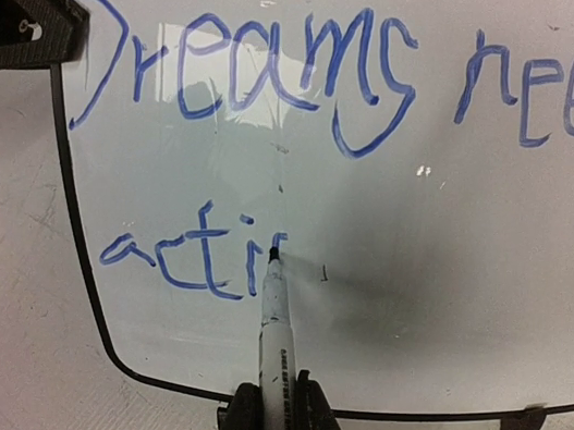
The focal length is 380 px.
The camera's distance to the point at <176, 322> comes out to 15.5cm.
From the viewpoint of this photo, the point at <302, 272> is 13.5cm away.
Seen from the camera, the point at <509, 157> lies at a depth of 10.8cm.
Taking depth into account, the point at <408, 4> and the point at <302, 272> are 9.7cm apart.
